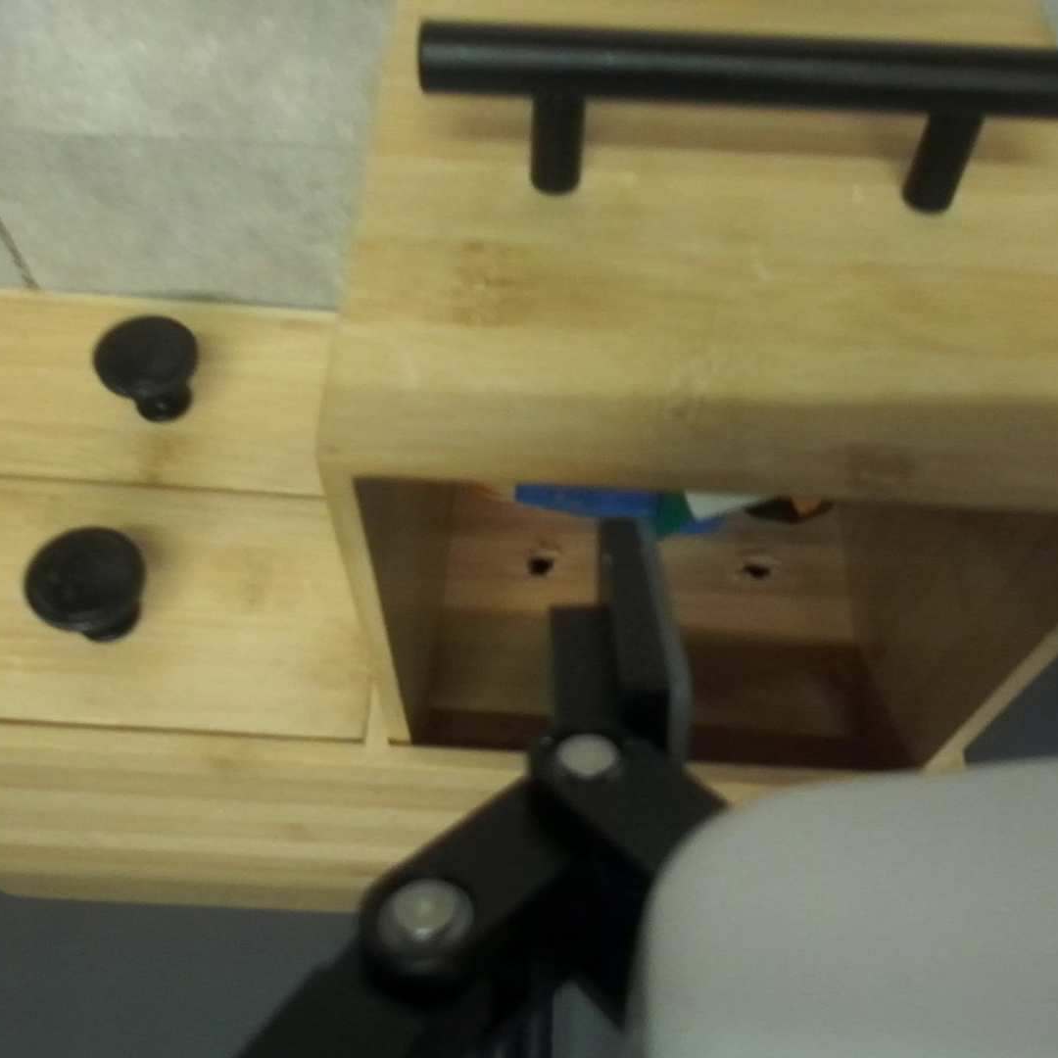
Does the drawer near 12,412 lie within pixel columns width / 2 to width?
No.
If the camera's view of one object were obstructed by the other after lining them up, which would be doing the obstructing, the black handle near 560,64 or the round black knob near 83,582?
The black handle.
If this photo were flipped vertically, which side would the round black knob be on, left or right?
Left.
After trading the spots of the black handle and the round black knob, which way would the round black knob have moved in the picture, right or left?
Right.
If a cord tied at the lens exactly reached the round black knob, would it be too short for the black handle?
No.
